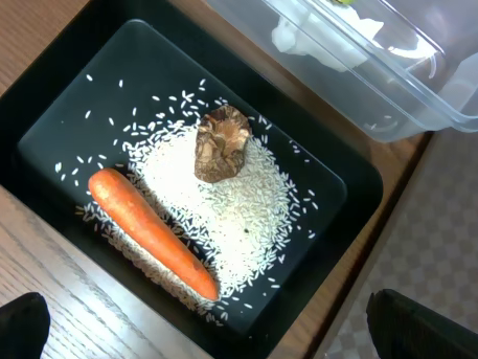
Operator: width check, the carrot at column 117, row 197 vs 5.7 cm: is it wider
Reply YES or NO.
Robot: NO.
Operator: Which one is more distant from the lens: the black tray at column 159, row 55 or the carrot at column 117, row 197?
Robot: The black tray.
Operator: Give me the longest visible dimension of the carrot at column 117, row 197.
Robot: Approximately 13.5 cm.
